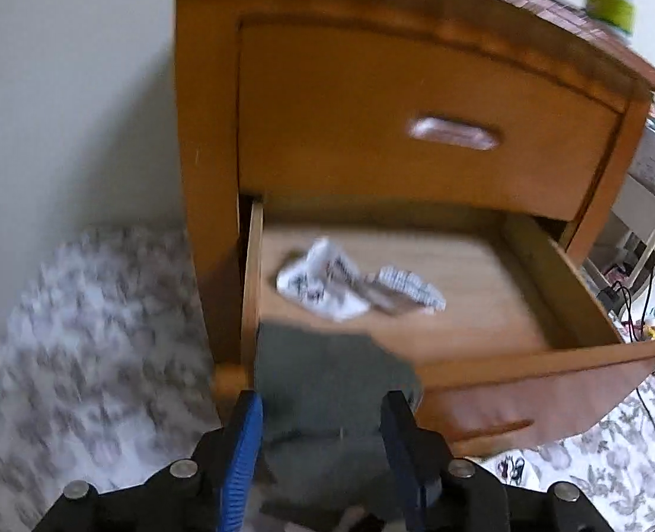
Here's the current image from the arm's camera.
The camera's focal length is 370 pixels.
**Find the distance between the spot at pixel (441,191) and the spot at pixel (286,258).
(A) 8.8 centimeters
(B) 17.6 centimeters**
B

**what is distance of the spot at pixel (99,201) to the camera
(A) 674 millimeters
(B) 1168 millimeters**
A

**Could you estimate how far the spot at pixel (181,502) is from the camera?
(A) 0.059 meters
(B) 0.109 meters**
A

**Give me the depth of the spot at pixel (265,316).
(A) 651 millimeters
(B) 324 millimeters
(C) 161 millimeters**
B

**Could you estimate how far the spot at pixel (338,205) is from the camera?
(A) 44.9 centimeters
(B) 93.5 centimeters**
A

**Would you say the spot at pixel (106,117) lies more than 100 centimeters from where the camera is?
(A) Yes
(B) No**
B

